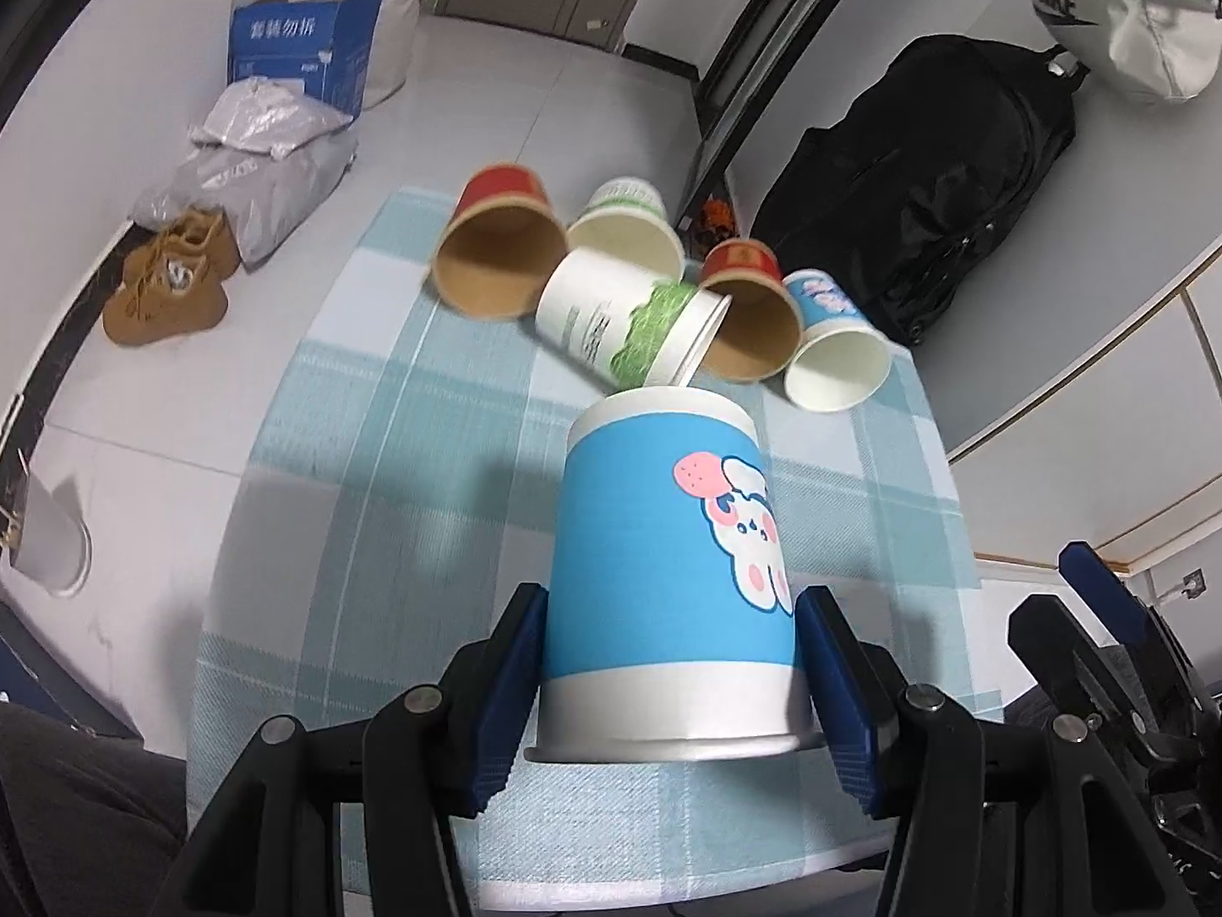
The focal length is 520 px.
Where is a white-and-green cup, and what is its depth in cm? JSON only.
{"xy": [637, 327], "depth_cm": 22.7}
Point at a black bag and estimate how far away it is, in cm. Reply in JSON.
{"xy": [895, 197], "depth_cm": 41.4}
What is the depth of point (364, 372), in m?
0.211
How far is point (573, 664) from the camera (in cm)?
8.8
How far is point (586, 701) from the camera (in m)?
0.082
